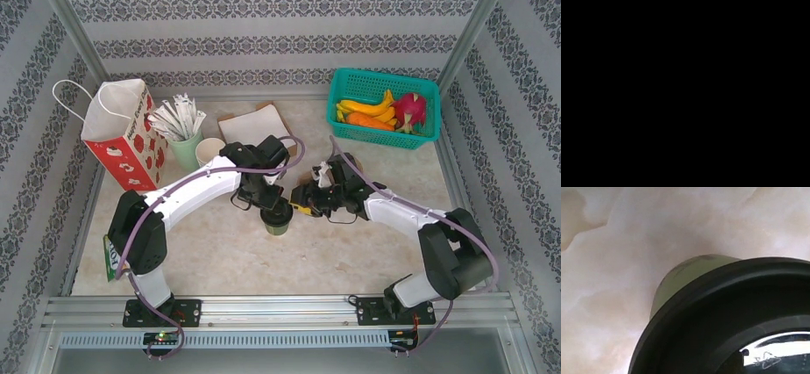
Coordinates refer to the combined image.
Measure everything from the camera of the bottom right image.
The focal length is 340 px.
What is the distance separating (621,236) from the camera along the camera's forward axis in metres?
0.191

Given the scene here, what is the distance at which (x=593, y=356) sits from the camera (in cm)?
20.4

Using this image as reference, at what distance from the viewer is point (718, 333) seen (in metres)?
0.082

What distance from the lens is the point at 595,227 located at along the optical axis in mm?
188

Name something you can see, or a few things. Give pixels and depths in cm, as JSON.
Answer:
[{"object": "black lid", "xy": [787, 363], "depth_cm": 8.7}]

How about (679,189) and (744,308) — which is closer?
(744,308)

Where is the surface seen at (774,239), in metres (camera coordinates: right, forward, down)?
(0.053, 0.203, -0.024)

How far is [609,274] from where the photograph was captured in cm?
19.4

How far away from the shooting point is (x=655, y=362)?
0.308 ft

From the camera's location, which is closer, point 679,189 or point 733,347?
point 733,347

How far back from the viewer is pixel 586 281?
193mm

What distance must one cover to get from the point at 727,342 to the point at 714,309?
13mm

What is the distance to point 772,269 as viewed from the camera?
0.091m

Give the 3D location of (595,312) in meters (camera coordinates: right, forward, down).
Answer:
(-0.053, 0.198, 0.019)

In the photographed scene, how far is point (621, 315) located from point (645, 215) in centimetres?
6.0

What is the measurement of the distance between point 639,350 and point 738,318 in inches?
1.15

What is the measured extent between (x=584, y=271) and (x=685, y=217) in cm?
6.5
